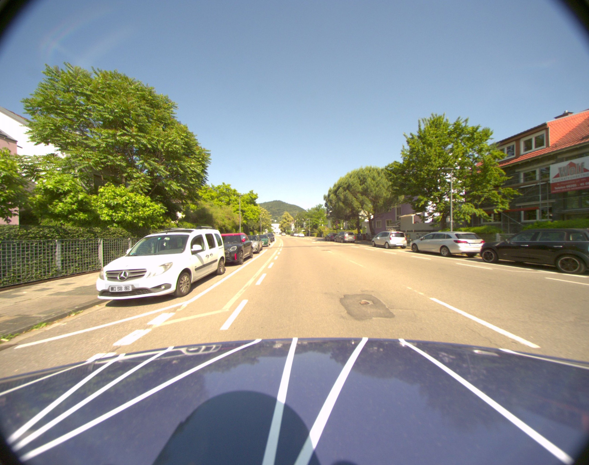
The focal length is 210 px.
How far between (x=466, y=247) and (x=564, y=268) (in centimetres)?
389

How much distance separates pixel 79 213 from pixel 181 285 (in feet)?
21.0

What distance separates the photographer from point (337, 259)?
39.9 ft

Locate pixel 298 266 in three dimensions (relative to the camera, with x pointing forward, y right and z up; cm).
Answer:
(1003, 13, -153)

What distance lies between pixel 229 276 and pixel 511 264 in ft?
43.1

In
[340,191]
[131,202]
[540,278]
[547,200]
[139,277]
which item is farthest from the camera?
[340,191]

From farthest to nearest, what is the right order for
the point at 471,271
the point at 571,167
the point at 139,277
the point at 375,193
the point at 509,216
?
1. the point at 375,193
2. the point at 509,216
3. the point at 571,167
4. the point at 471,271
5. the point at 139,277

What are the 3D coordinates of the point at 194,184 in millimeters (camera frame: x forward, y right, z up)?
(13641, -6684, 3314)

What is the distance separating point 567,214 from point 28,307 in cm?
2641

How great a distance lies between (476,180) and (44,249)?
24.8 m

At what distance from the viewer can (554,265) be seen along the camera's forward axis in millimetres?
7344

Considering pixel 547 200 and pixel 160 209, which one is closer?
pixel 160 209

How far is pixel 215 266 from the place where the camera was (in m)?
7.39

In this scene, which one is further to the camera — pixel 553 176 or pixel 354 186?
pixel 354 186

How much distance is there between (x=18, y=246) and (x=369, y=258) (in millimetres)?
13816

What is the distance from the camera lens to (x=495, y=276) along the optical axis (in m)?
7.33

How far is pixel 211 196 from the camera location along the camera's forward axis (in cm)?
3132

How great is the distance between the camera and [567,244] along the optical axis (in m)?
7.09

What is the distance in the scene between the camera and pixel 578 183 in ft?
44.0

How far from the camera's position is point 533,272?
7818 millimetres

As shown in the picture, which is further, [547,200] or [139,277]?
[547,200]

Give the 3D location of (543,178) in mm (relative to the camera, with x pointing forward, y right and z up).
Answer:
(17987, 21549, 4867)

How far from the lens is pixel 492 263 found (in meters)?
9.40
